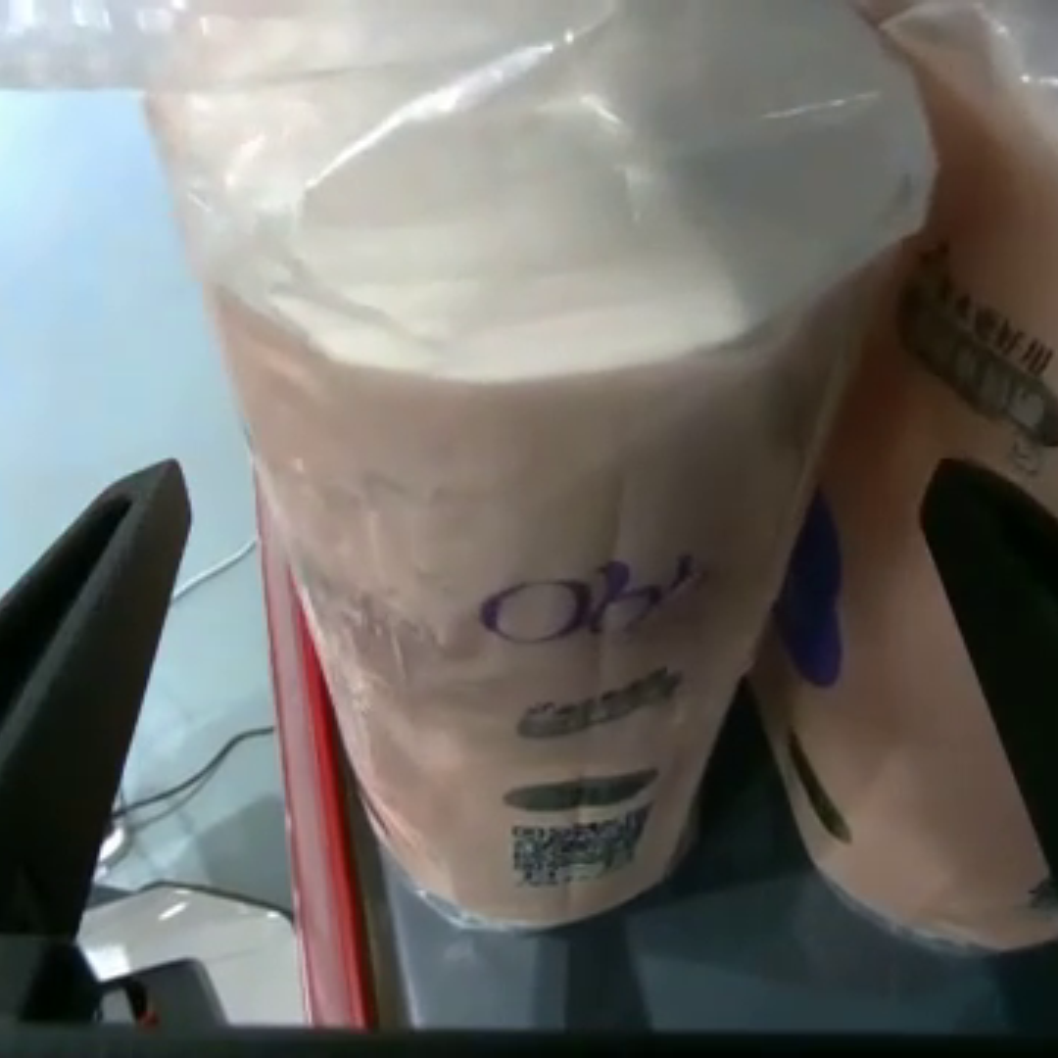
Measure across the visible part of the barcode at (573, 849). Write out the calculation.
True size ≈ 2.6 cm
Endpoints: (512, 860), (640, 839)
Size in pixels = √((640 − 512)² + (860 − 839)²) = 130 px
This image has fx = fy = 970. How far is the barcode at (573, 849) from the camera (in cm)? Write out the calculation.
Depth = focal length × true size / size in pixels = 970 × 2.6 / 130 = 19.4 cm
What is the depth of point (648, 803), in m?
0.18
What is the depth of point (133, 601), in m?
0.10
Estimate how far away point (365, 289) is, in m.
0.08
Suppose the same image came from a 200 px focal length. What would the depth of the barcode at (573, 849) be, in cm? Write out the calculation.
Depth = focal length × true size / size in pixels = 200 × 2.6 / 130 = 4.0 cm
